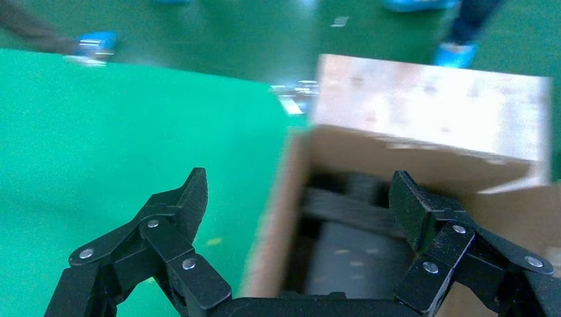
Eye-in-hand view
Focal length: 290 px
Prompt: Is the point at (299, 279) more than 100 cm from where the picture was taken? Yes or no?
Response: no

Prompt: The point at (135, 50) vs the point at (24, 68), which is nearer the lens? Tell me briefly.
Response: Looks like the point at (24, 68).

Prompt: Give the depth of the point at (180, 115) relative to the camera. In cm, please. Roughly is fine. Answer in a sentence.
Response: That's 60 cm.

